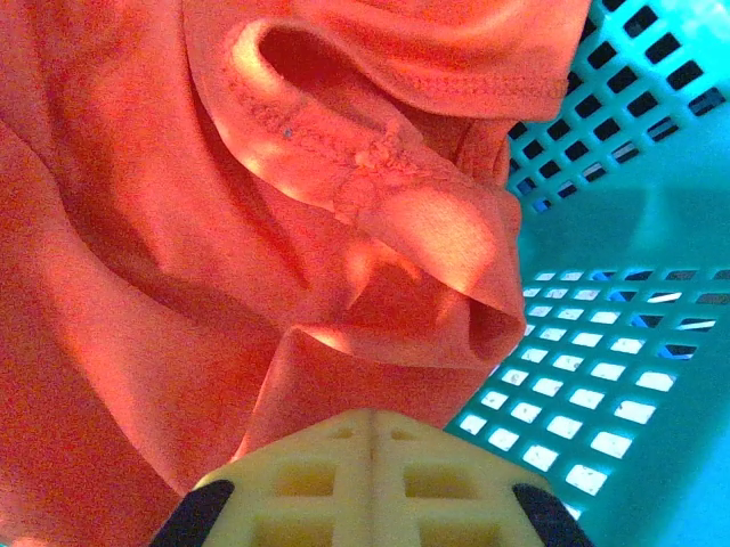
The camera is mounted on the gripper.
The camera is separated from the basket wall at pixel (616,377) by 11.9 centimetres.
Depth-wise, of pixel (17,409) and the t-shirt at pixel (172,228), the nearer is pixel (17,409).
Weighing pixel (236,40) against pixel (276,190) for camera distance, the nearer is pixel (236,40).
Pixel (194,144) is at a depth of 11.6 centimetres.
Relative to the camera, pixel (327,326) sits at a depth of 10.6 centimetres.
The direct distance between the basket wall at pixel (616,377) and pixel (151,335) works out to 12.1 centimetres.
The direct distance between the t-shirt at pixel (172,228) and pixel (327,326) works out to 5.1 centimetres.
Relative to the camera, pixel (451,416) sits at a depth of 11.5 centimetres.
